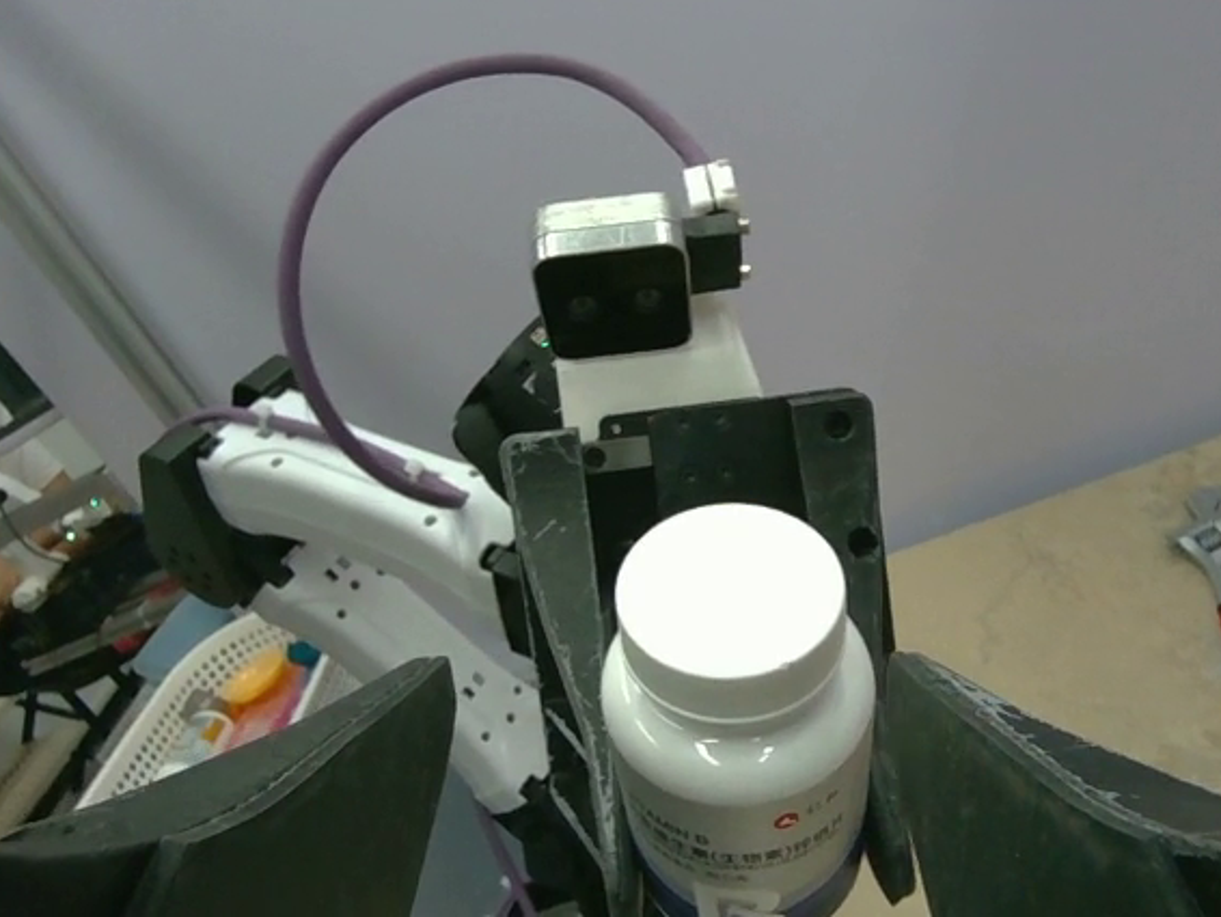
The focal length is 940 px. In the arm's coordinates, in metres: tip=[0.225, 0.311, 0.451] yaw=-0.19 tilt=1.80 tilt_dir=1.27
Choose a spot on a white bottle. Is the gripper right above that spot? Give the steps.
White bottle: pixel (734, 689)
Going straight down, the gripper lands at: (672, 656)
Gap right in the image ≈ 0.008 m
Gap up in the image ≈ -0.006 m
Image right, in the arm's axes = (cos(yaw), sin(yaw)) = (cos(-0.19), sin(-0.19)) = (0.982, -0.189)
Image up, in the arm's axes = (-sin(yaw), cos(yaw)) = (0.189, 0.982)
Move = gap right × image right + gap up × image up = 0.008 × (0.982, -0.189) + (-0.006) × (0.189, 0.982) = (0.007, -0.007) m
Goal = tip + move = (0.225, 0.311) + (0.007, -0.007) = (0.232, 0.304) m
Length of the move = √(0.007² + (-0.007)²) = 0.010 m
Lined up (within 0.02 m)? 0.010 < 0.02, so yes
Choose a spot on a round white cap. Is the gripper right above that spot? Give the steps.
Round white cap: pixel (728, 577)
Going straight down, the gripper lands at: (672, 656)
Gap right in the image ≈ 0.010 m
Gap up in the image ≈ 0.014 m
Image right, in the arm's axes = (cos(yaw), sin(yaw)) = (cos(-0.19), sin(-0.19)) = (0.982, -0.189)
Image up, in the arm's axes = (-sin(yaw), cos(yaw)) = (0.189, 0.982)
Move = gap right × image right + gap up × image up = 0.010 × (0.982, -0.189) + 0.014 × (0.189, 0.982) = (0.012, 0.012) m
Goal = tip + move = (0.225, 0.311) + (0.012, 0.012) = (0.237, 0.323) m
Length of the move = √(0.012² + 0.012²) = 0.017 m
Lined up (within 0.02 m)? 0.017 < 0.02, so yes
